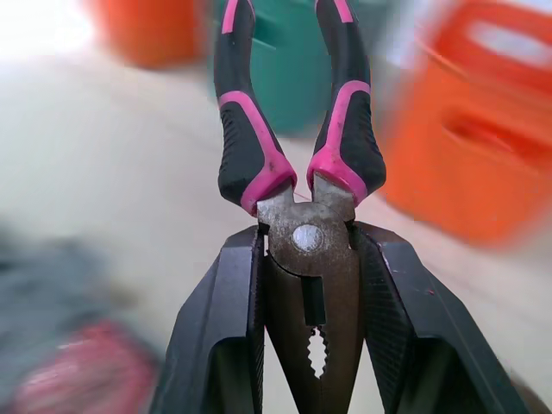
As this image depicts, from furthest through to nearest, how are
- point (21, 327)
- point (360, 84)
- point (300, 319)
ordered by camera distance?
point (21, 327), point (360, 84), point (300, 319)

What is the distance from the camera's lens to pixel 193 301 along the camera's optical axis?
64 mm

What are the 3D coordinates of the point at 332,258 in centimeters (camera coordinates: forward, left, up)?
(8.2, -1.3, -1.2)

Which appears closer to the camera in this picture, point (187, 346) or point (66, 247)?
point (187, 346)

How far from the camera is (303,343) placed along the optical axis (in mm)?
78

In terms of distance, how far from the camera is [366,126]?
0.310 ft

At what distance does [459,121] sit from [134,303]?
0.839ft

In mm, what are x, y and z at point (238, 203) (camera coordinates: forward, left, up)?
(91, 11, 1)

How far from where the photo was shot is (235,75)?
0.104 metres

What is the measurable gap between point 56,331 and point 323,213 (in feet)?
0.618

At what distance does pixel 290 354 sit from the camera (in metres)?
0.079

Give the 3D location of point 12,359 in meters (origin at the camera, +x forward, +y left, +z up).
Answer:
(0.182, 0.146, -0.083)

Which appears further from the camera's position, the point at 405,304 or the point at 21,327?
the point at 21,327

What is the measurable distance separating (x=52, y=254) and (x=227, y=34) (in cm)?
20.5

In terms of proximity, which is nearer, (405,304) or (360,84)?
(405,304)

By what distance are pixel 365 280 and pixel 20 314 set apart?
0.698ft

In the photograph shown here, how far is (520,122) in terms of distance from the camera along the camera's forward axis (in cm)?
22.2

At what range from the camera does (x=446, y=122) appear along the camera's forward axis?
0.242m

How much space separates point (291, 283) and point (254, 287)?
1.7 centimetres

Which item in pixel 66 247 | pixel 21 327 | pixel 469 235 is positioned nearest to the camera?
pixel 21 327

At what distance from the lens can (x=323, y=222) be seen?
0.085 m

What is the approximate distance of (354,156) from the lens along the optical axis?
0.293 feet

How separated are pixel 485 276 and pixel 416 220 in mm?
73
